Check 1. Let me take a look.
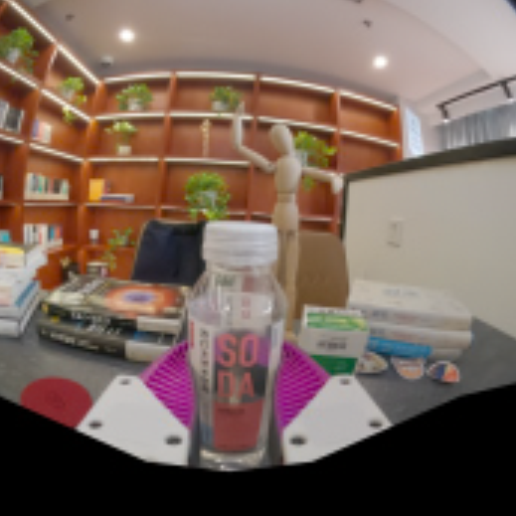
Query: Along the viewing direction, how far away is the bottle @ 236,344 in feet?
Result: 0.3
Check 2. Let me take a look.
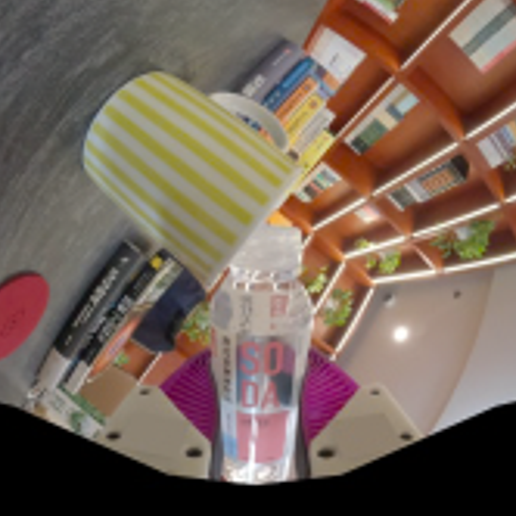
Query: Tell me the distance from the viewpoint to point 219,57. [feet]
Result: 0.5
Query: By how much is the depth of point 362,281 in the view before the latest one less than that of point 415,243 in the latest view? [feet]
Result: 4.2
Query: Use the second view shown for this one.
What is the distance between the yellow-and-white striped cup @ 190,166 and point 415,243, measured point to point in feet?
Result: 6.7
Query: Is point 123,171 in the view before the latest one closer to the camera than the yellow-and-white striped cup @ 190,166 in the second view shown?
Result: No
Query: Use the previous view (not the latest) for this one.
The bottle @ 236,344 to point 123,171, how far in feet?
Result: 8.4
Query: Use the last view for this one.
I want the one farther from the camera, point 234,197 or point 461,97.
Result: point 461,97
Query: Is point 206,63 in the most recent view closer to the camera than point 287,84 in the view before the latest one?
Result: Yes
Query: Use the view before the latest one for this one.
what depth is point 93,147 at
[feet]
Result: 6.6
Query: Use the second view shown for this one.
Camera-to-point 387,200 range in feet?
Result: 5.7
